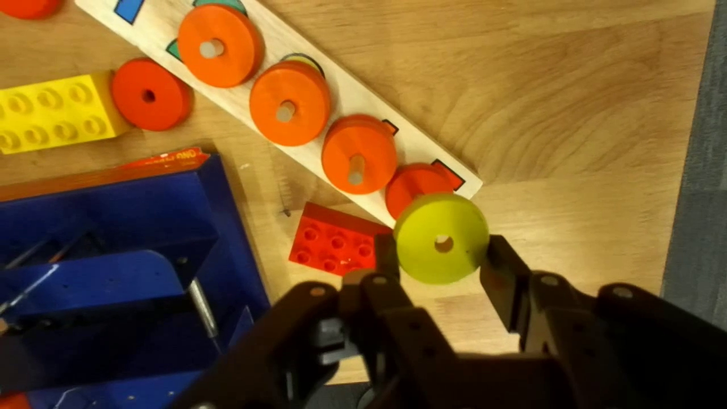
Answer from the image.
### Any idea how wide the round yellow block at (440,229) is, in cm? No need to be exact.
Around 4 cm across.

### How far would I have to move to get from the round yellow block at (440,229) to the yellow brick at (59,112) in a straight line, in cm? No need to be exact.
Just about 20 cm.

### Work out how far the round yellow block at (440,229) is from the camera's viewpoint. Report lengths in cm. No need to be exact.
16 cm from the camera.

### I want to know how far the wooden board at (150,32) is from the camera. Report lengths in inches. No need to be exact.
I'd say 8 in.

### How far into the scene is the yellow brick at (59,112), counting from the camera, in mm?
Roughly 211 mm.

